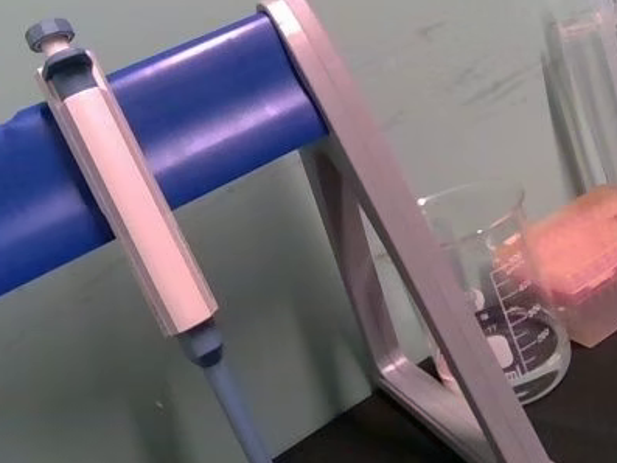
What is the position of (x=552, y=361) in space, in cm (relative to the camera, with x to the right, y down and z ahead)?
(15.9, 8.4, 40.3)

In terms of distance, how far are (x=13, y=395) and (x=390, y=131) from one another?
329 mm

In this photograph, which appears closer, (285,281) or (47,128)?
(47,128)

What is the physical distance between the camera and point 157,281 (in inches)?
9.85

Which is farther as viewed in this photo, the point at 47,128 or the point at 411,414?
the point at 411,414

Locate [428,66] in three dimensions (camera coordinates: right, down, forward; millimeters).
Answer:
(98, -136, 489)

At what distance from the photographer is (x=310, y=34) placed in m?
0.291

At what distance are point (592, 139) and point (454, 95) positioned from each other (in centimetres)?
15.2

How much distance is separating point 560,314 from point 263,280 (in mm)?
214

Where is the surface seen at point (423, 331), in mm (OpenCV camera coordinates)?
(94, 81, 507)

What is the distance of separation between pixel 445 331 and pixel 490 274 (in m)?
0.081

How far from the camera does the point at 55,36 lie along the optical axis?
0.248 meters

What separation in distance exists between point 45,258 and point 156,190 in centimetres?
5.7

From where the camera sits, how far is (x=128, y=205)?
24.8 centimetres

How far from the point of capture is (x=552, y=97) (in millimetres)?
538

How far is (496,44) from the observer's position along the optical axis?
50.9cm

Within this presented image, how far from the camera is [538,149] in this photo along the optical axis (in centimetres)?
54.2

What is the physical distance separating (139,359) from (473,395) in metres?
0.243

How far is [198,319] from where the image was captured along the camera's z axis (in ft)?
0.834

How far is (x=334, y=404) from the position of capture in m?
0.504
